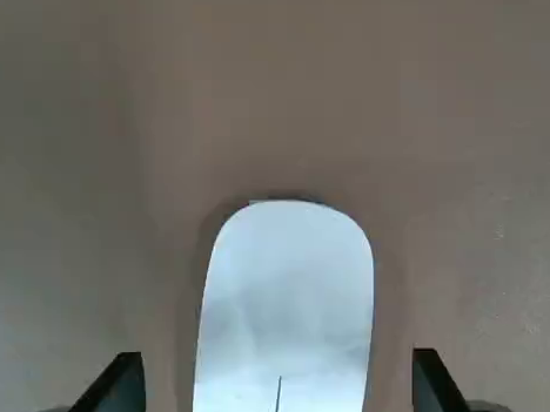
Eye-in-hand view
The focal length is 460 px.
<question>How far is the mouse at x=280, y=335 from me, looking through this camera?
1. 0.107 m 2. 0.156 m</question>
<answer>2</answer>
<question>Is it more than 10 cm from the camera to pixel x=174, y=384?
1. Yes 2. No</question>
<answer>1</answer>
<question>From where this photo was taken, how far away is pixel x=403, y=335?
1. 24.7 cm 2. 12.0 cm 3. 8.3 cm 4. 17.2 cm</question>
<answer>4</answer>
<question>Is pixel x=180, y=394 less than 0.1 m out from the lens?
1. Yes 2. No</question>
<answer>2</answer>
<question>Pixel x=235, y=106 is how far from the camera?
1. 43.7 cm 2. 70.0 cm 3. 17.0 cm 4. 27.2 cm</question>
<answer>3</answer>
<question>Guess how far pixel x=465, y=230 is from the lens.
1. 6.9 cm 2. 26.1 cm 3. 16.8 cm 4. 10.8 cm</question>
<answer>3</answer>
